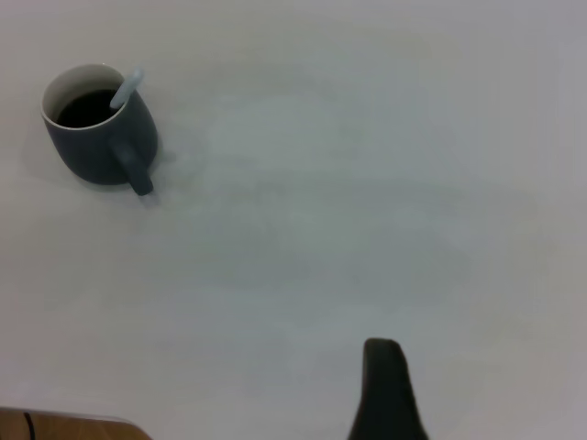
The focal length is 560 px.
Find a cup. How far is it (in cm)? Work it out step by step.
Position in the image: (113, 151)
Edge pixels: (59, 155), (148, 111)
Apparent size = sqrt((148 - 59)^2 + (155 - 111)^2) = 99 px
True size: about 9.5 cm
Depth = focal length * true size / apparent size = 560 * 9.5 / 99 = 53.7 cm
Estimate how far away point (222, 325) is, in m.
0.49
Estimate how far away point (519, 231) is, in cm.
52.9
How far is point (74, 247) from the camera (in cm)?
52.4
